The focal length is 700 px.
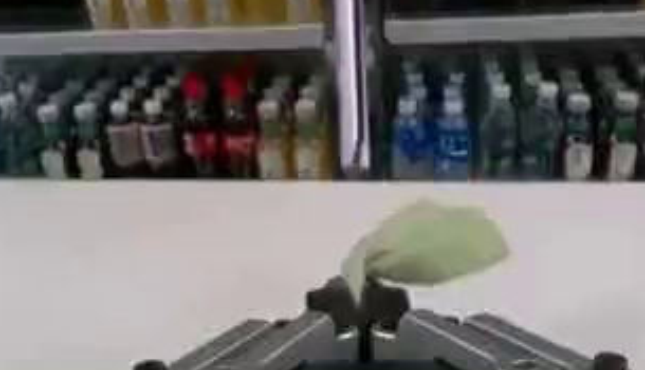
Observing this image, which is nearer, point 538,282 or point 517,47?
point 538,282

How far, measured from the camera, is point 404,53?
1.446 m

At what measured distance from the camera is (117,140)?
4.413 ft

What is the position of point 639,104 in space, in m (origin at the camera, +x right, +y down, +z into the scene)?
(0.556, -0.141, 1.205)

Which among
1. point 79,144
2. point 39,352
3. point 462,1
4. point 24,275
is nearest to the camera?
point 39,352

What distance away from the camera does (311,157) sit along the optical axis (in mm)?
1308

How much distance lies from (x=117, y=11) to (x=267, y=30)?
283 mm

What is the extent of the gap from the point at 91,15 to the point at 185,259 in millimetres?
948

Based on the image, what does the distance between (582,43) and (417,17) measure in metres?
0.438

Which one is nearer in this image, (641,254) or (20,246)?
(641,254)

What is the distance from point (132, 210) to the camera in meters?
0.520

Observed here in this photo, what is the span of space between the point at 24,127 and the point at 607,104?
1100 mm

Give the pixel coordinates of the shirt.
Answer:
(426, 242)

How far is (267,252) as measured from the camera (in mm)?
455

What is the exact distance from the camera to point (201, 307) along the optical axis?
0.410 meters

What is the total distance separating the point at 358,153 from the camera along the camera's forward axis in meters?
1.213

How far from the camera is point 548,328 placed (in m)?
0.372

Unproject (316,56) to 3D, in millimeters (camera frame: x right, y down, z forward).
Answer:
(-13, -266, 1436)
